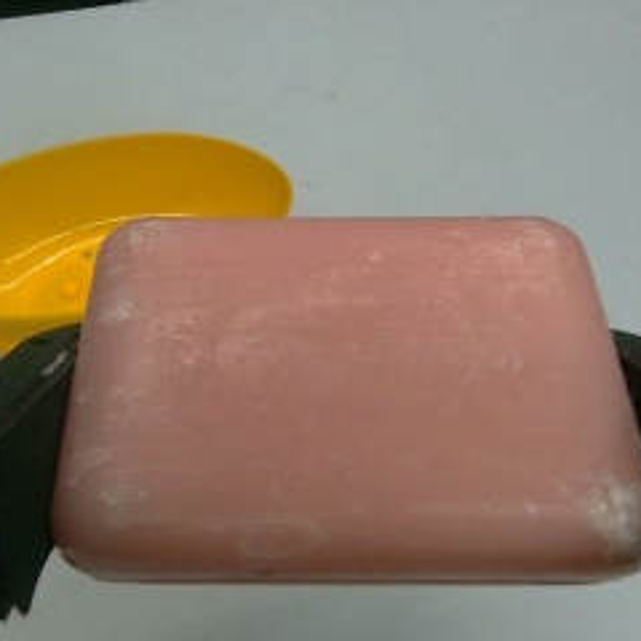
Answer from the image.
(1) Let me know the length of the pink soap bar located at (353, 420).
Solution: 70 mm.
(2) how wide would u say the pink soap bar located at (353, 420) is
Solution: 47 mm.
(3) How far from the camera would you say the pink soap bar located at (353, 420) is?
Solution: 70 mm.
